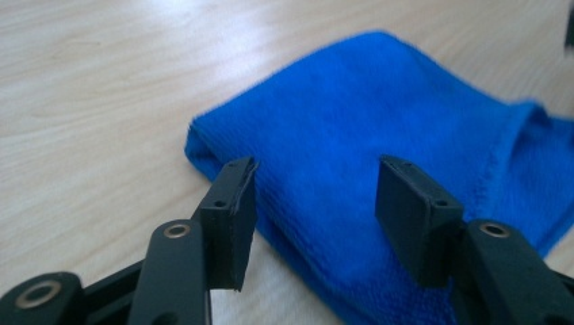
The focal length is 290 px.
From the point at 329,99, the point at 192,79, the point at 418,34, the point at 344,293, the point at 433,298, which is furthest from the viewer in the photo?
the point at 418,34

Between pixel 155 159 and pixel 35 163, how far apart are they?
2.35 inches

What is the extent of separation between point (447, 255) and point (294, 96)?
10.4 centimetres

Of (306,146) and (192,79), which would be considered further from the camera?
(192,79)

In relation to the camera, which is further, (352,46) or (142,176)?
(352,46)

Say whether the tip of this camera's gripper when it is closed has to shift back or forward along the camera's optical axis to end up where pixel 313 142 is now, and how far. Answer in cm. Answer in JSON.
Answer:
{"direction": "forward", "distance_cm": 1.8}

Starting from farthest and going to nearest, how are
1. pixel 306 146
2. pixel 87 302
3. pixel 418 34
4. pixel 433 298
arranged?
pixel 418 34, pixel 306 146, pixel 433 298, pixel 87 302

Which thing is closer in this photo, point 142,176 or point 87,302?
point 87,302

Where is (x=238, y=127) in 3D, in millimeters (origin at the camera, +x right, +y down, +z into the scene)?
(-22, -16, 135)

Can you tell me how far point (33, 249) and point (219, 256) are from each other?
0.108m

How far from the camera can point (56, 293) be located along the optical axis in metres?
0.052

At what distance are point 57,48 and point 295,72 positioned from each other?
177 mm

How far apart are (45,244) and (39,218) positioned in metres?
0.015

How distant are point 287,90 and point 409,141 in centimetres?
6.7

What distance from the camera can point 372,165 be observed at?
0.133 metres

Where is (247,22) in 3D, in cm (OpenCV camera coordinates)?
(-3.3, -11.5, 24.1)

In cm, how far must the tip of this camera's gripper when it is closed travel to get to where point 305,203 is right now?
1.3

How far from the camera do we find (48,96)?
0.587ft

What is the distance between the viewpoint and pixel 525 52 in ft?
0.788

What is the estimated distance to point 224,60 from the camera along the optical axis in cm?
21.0

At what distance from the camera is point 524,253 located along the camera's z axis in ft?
0.190

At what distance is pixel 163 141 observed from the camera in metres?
0.164

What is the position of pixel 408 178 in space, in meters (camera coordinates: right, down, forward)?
(0.034, 0.004, 0.083)

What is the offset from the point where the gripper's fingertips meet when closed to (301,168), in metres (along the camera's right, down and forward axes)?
(-0.004, -0.005, 0.017)

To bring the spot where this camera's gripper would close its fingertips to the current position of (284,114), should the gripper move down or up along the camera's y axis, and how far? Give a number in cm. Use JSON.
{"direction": "up", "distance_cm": 3.1}

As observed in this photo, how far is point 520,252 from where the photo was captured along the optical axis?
0.191 feet

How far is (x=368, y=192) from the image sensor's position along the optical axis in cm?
11.7
